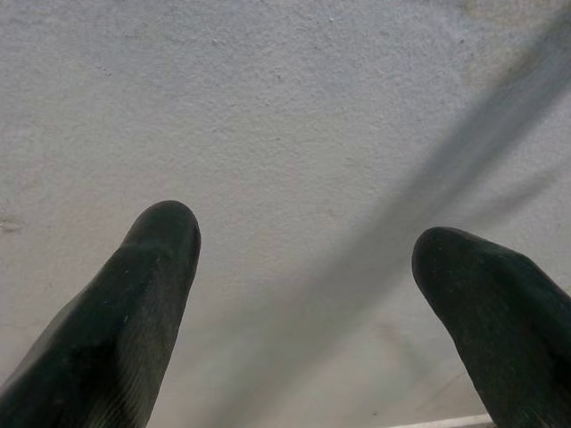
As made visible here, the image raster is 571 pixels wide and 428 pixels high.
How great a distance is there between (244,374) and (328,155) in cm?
27.3

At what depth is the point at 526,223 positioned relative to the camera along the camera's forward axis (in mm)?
269

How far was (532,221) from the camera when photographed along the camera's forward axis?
10.59 inches

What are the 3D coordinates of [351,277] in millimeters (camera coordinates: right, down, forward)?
(50, 51, 284)

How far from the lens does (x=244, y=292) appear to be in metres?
0.27

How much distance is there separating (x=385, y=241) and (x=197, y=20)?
0.604ft

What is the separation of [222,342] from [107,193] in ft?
0.60

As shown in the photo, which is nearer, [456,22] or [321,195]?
[456,22]

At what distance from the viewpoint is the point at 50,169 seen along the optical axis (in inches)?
6.90

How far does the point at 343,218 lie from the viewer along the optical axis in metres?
0.23

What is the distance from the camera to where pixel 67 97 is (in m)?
0.15

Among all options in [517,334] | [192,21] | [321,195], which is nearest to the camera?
[517,334]

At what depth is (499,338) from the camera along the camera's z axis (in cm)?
7.0

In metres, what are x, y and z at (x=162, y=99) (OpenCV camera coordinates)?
(-0.055, -0.050, 0.161)

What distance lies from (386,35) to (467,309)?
125mm

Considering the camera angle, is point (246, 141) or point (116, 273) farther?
point (246, 141)

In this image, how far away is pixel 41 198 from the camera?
0.19 metres

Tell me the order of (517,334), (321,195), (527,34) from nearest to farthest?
(517,334) < (527,34) < (321,195)

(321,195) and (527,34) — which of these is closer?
(527,34)

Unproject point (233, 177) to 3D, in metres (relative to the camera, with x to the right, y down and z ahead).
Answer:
(-0.029, -0.019, 0.198)

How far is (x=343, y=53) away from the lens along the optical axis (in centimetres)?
15.9

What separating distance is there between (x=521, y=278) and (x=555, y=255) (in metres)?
0.30

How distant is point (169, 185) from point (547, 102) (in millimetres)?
209
